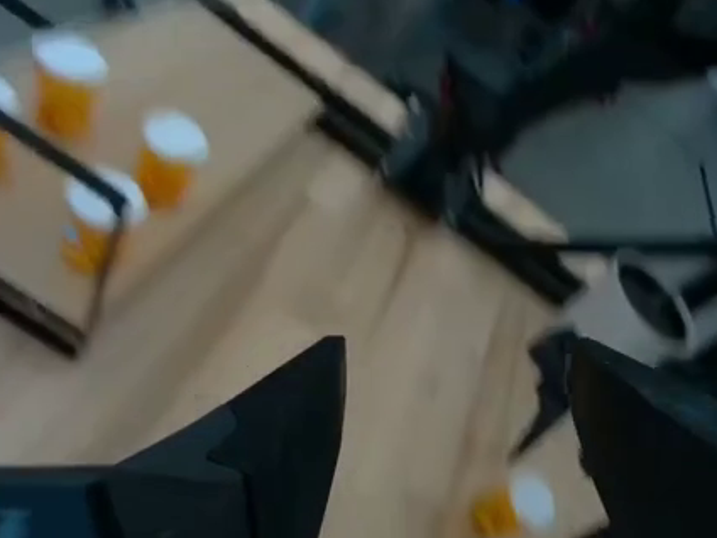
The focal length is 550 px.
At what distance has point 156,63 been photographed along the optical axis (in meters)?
0.56

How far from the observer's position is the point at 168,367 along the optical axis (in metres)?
0.44

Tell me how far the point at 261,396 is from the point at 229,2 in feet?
2.56

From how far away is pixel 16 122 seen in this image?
28.5 cm

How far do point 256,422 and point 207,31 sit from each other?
0.65 m

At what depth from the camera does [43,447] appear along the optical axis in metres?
0.38

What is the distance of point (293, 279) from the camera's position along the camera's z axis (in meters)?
0.55

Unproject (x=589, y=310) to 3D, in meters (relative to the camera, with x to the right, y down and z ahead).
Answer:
(0.276, 0.049, 0.628)

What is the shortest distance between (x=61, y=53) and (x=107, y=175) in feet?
0.38

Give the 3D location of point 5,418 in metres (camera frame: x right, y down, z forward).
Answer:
(-0.226, 0.097, 0.375)

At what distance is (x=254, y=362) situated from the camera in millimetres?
481

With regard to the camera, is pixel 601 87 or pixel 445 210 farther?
pixel 445 210

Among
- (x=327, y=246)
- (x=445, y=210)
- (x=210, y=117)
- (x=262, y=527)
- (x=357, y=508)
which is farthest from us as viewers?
(x=445, y=210)

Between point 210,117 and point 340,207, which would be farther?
point 340,207

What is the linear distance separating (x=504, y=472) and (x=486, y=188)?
43.2 centimetres

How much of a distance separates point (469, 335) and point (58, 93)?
454mm

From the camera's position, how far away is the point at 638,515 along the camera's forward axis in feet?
0.25

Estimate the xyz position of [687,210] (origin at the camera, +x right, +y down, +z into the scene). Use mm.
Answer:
(2325, -414, 3644)

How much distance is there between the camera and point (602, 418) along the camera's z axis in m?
0.09

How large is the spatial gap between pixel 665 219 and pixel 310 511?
151.95 inches

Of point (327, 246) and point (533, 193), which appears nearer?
point (327, 246)

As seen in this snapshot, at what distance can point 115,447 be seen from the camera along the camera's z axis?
394 mm

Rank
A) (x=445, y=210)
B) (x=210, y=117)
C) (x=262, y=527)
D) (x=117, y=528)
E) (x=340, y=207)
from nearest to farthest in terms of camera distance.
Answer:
(x=117, y=528) → (x=262, y=527) → (x=210, y=117) → (x=340, y=207) → (x=445, y=210)
